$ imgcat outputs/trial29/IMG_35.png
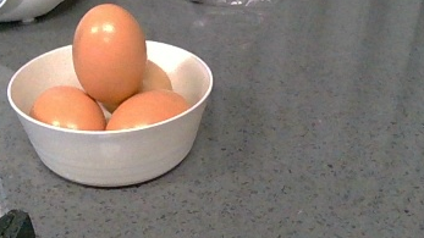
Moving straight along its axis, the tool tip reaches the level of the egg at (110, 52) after 17 centimetres.
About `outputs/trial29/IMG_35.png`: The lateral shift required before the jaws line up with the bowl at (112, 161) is 4 centimetres left.
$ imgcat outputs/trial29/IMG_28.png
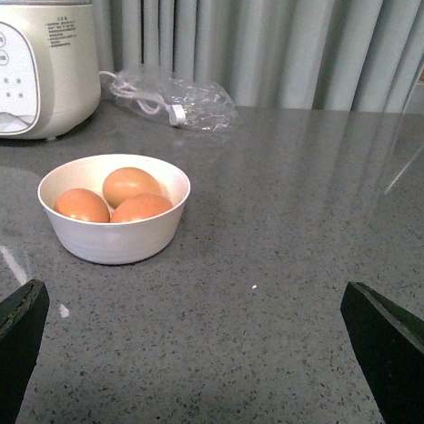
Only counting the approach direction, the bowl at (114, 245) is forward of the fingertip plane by 13 centimetres.
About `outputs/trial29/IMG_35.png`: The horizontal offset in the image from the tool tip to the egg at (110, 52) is 5 centimetres left.
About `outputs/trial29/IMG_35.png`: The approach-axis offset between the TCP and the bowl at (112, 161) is 13 centimetres.
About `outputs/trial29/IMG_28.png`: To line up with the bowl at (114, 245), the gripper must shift left.
